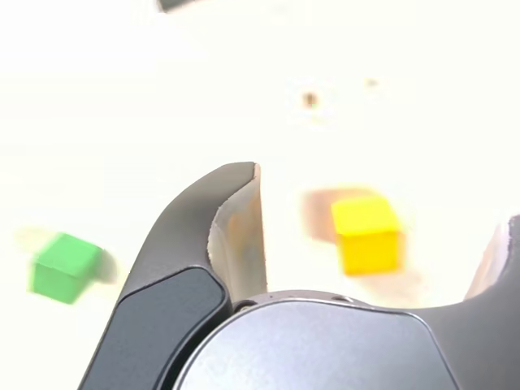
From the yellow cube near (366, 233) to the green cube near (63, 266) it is 242 millimeters.
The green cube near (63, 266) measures 49 millimeters across.
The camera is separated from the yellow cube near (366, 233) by 218 millimeters.
